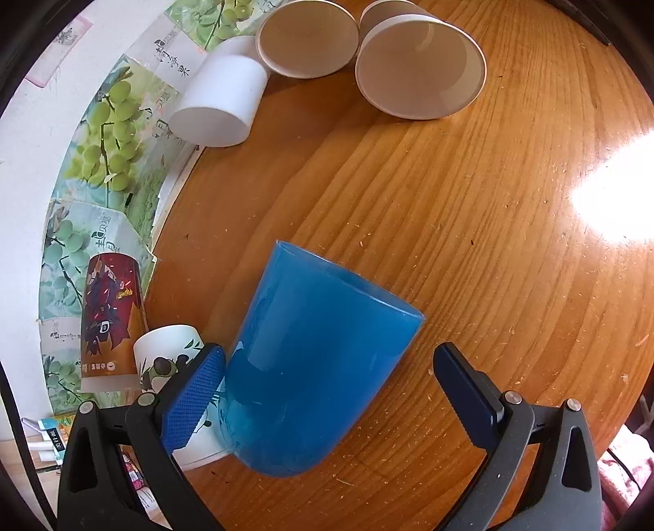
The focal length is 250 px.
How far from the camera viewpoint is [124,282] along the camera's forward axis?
6.13 inches

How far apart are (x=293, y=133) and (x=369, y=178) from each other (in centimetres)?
6.7

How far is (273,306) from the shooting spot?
0.09 meters

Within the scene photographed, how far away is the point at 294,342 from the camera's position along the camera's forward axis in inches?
3.18

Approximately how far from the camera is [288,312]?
82mm

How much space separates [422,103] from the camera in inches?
4.57

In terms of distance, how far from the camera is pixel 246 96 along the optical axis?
0.13 m

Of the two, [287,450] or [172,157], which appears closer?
[287,450]

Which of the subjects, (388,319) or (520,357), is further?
(520,357)

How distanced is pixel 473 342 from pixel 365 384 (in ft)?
0.24

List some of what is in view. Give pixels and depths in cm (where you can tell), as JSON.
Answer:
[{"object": "blue plastic cup", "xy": [310, 360], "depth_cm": 8.0}, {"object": "red printed cup", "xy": [108, 319]}, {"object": "white printed cup", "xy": [167, 360], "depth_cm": 11.8}, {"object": "wooden table", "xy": [469, 228], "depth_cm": 12.1}]

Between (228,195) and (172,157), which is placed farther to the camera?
(172,157)

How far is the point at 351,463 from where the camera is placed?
13.0cm

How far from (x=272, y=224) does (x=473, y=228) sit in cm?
12.1

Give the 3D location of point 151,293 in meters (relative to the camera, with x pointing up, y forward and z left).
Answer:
(-0.019, 0.189, 0.161)

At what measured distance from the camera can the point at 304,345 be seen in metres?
0.08

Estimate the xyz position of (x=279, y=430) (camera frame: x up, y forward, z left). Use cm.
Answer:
(-6.4, 8.7, 2.0)

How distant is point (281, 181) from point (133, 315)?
15.4cm
